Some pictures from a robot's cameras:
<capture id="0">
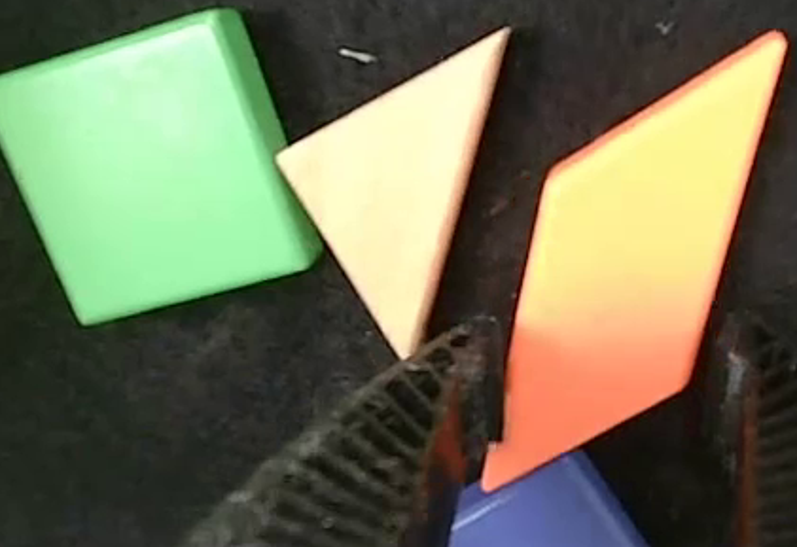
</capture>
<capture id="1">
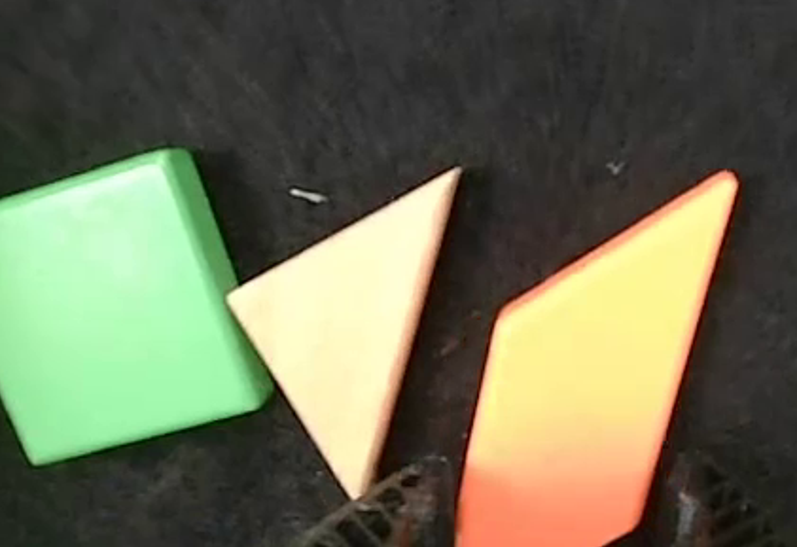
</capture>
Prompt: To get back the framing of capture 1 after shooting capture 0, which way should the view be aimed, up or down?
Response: Up.

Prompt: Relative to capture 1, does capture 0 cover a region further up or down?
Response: Down.

